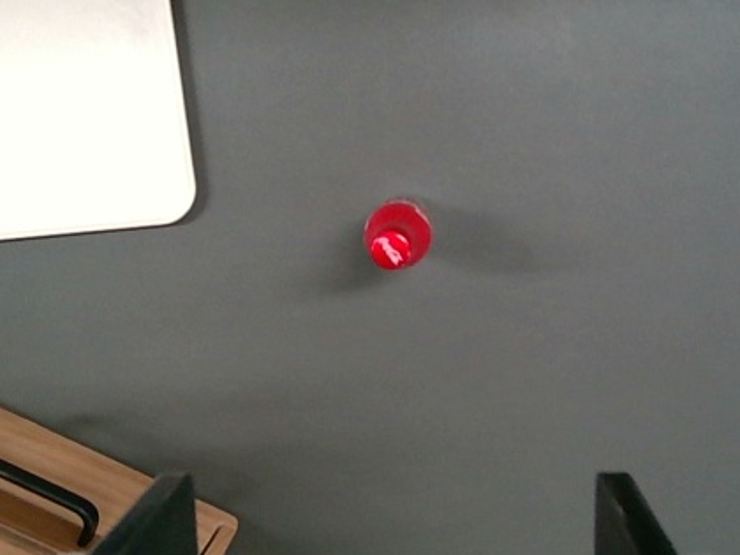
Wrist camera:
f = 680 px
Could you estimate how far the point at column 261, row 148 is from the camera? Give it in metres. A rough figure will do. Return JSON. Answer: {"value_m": 0.64}
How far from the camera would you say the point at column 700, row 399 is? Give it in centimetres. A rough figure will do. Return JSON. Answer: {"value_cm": 65}
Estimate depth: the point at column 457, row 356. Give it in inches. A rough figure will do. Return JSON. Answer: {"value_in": 26}
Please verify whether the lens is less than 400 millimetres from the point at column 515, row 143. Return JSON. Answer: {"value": false}
